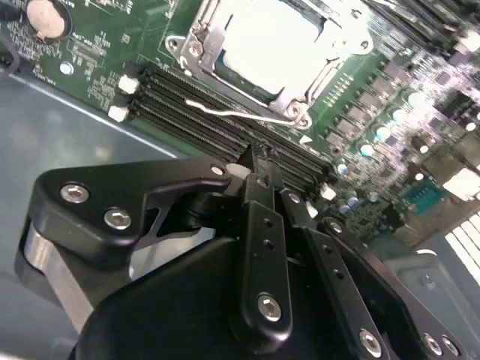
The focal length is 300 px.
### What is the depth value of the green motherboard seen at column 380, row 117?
About 19.1 cm.

